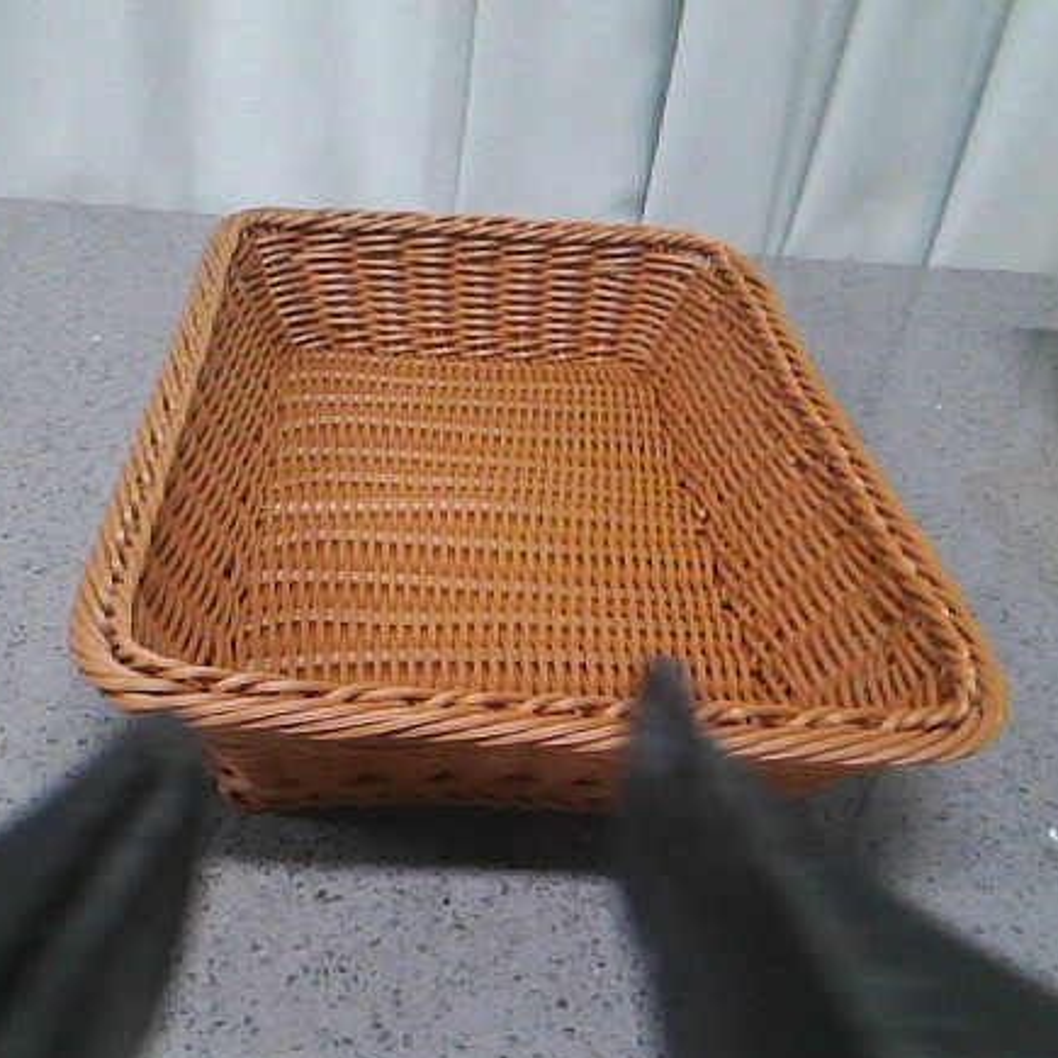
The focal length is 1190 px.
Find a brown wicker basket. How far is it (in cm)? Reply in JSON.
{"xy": [460, 468], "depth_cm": 48.2}
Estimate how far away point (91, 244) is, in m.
0.663
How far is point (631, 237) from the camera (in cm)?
55.3
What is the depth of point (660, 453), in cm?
50.4
